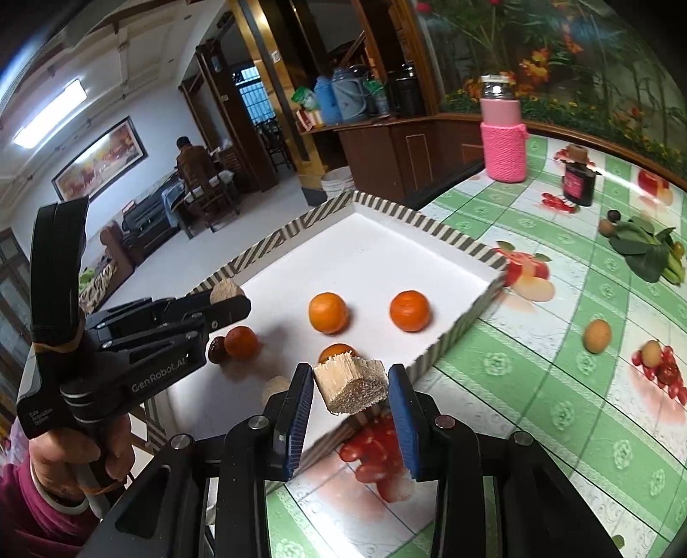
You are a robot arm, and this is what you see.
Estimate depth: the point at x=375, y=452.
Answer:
15.6 centimetres
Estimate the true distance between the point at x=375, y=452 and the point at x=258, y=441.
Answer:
11.4 centimetres
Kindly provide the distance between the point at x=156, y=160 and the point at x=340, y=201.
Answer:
492.5 centimetres
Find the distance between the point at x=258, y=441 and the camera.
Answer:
6.8 centimetres
